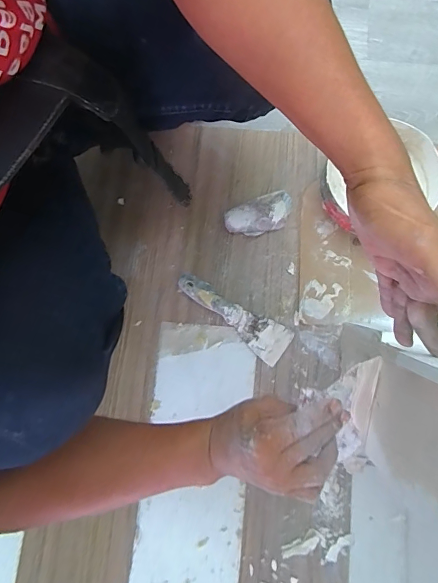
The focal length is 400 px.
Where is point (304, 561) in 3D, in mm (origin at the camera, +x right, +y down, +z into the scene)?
(124, 365, 629)

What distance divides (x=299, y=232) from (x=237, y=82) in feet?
1.113

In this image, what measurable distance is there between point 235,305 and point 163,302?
11.6 cm

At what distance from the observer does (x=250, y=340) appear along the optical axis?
63.4 cm

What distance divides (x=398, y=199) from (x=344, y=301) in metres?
0.412

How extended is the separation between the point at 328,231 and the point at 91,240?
15.74 inches

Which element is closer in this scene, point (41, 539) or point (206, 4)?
point (206, 4)

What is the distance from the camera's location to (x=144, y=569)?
2.126ft

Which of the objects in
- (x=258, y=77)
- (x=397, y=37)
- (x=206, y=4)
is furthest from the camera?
(x=397, y=37)

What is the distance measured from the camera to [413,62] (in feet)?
2.011

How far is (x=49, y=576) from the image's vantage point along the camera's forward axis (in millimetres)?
658

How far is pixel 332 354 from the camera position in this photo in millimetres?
625

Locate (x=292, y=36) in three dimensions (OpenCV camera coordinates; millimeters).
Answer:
(46, -162, 223)

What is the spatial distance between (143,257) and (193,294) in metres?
0.108

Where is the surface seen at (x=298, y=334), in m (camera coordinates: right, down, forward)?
(0.126, 0.060, 0.633)

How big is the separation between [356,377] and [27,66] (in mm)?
400

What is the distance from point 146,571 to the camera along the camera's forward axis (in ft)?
2.127

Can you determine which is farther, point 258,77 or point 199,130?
point 199,130

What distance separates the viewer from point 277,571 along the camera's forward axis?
0.632 meters

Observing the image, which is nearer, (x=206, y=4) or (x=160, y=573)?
(x=206, y=4)

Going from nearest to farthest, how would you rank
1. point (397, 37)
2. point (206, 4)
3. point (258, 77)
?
point (206, 4) < point (258, 77) < point (397, 37)

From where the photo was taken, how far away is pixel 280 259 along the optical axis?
2.091 ft

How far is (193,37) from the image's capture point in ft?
0.987
